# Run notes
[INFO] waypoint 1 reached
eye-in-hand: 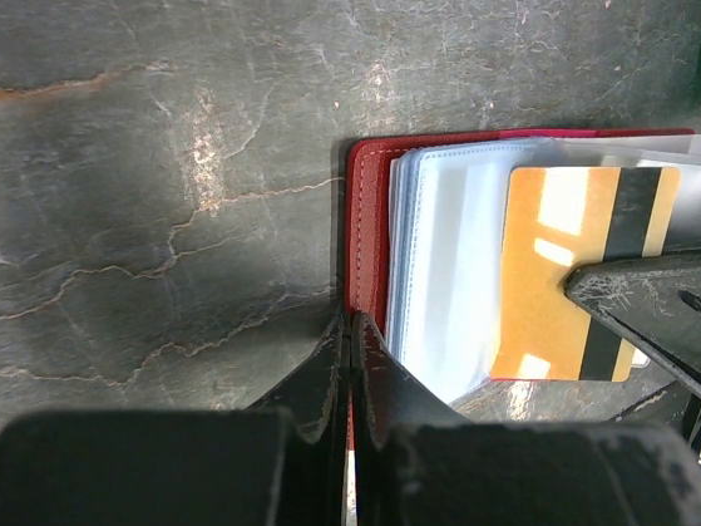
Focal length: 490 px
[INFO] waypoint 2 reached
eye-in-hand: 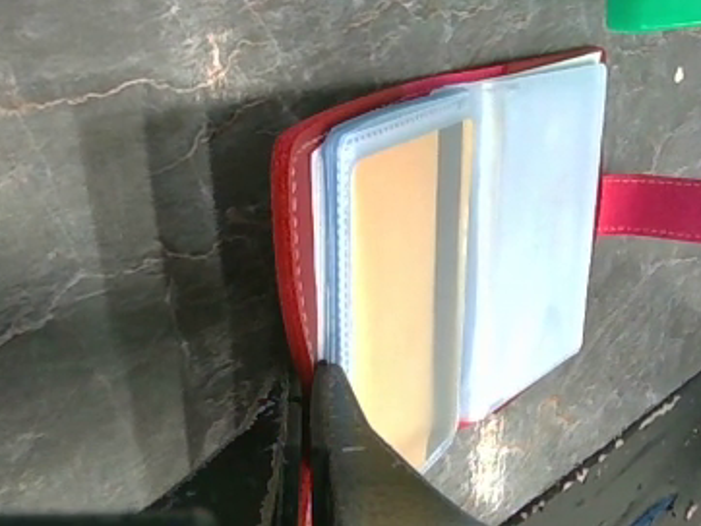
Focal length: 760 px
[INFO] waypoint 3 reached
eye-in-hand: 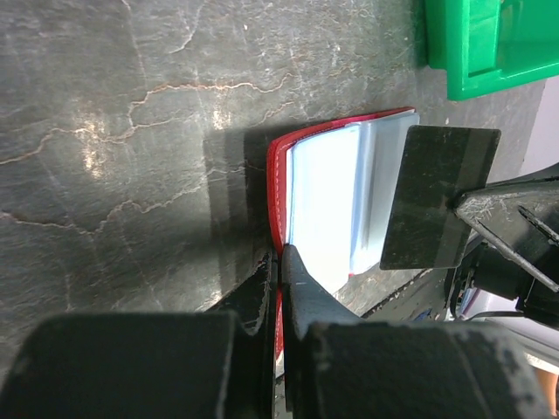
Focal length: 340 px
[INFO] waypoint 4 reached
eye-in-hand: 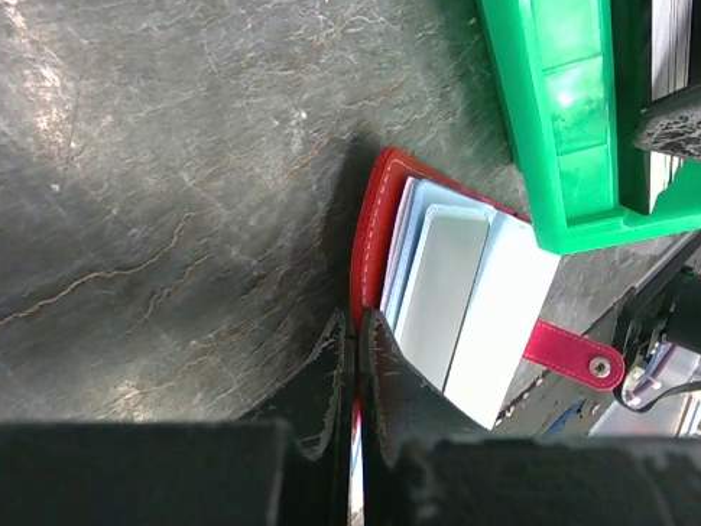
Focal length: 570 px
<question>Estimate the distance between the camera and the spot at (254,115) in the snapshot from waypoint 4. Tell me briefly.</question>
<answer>That's 12.7cm.</answer>
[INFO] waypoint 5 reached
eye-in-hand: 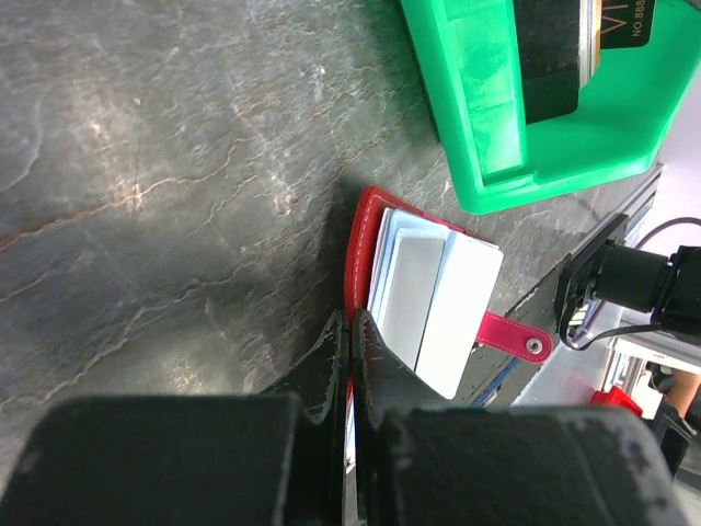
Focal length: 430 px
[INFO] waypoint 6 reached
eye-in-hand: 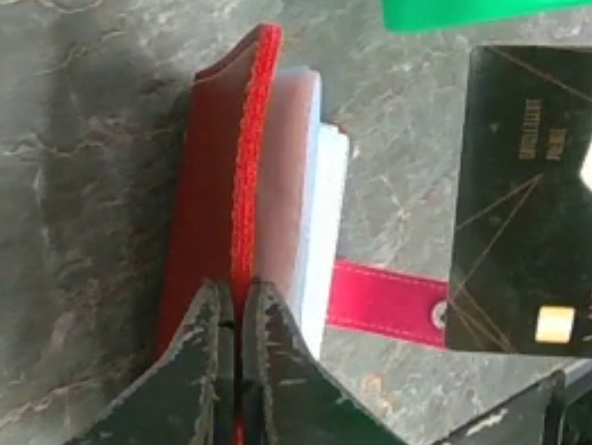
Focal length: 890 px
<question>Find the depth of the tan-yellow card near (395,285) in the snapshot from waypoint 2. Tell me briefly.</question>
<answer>The depth is 16.4cm.</answer>
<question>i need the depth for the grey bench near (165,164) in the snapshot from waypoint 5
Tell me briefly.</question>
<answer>Maybe 10.7cm.</answer>
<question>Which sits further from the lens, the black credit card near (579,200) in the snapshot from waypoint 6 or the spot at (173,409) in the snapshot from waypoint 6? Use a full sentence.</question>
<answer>The black credit card near (579,200) in the snapshot from waypoint 6 is further.</answer>
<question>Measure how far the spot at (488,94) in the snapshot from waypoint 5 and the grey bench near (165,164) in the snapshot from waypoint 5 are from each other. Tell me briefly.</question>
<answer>They're about 10.2cm apart.</answer>
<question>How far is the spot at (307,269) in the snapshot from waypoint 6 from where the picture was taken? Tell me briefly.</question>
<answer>About 16.1cm.</answer>
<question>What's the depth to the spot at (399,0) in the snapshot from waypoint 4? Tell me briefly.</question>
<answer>I'd say 14.6cm.</answer>
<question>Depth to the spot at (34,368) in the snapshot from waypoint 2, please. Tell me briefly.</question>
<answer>Roughly 12.7cm from the viewpoint.</answer>
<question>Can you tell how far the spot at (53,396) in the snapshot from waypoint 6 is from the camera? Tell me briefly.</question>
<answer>About 20.8cm from the camera.</answer>
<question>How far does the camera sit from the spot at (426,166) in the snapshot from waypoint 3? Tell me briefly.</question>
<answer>Somewhere near 18.3cm.</answer>
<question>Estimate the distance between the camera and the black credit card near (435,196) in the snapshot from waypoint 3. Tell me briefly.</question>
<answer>Close to 18.9cm.</answer>
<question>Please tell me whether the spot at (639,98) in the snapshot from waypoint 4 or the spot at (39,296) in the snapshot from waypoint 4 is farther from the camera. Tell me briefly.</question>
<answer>the spot at (639,98) in the snapshot from waypoint 4</answer>
